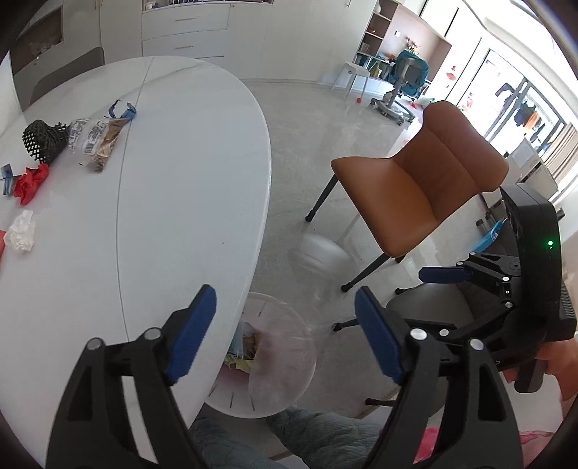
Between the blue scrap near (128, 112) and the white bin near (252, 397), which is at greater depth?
the white bin
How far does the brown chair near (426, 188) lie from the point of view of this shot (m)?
about 0.829m
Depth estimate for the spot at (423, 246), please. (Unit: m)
about 1.341m
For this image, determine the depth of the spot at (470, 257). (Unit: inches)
about 7.1in
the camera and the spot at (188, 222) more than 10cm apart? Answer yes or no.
yes
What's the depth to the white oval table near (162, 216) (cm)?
about 21.9cm
